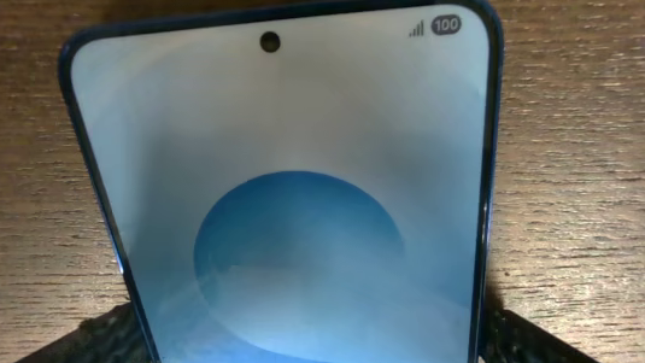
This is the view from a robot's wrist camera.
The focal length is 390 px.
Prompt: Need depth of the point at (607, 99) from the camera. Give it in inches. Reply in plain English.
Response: I'd estimate 3.0 in.

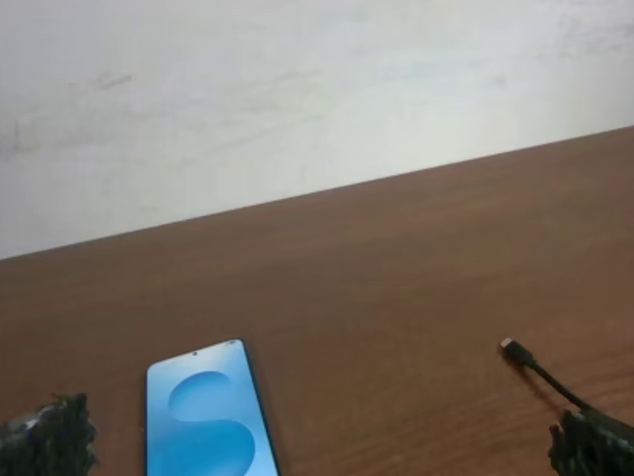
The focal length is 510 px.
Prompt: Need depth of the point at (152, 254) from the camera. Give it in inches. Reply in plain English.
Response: I'd estimate 22.1 in.

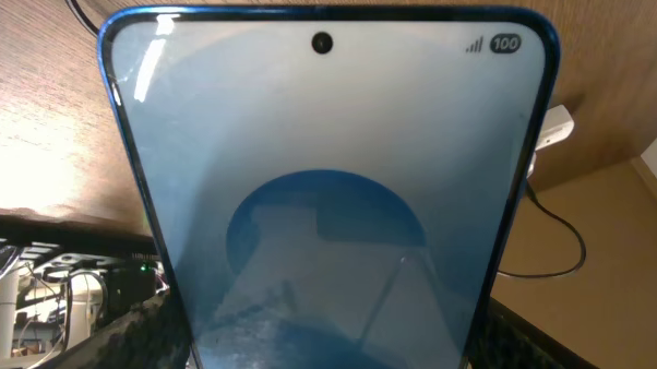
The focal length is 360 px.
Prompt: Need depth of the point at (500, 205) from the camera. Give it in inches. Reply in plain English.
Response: I'd estimate 2.6 in.

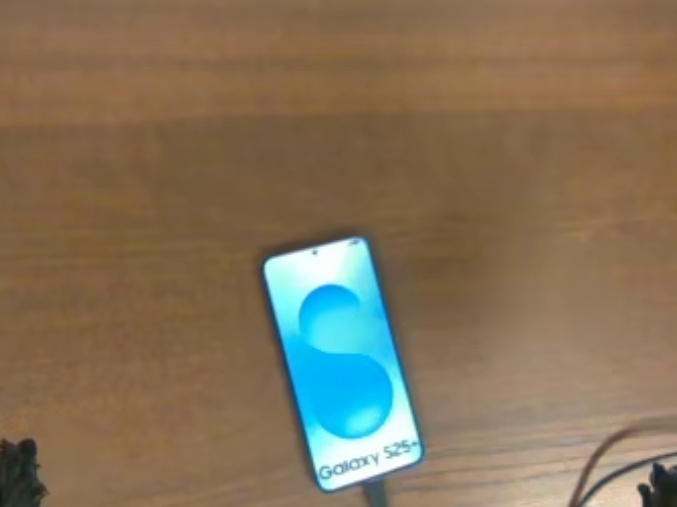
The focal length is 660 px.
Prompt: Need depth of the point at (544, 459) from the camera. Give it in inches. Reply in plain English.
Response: I'd estimate 18.3 in.

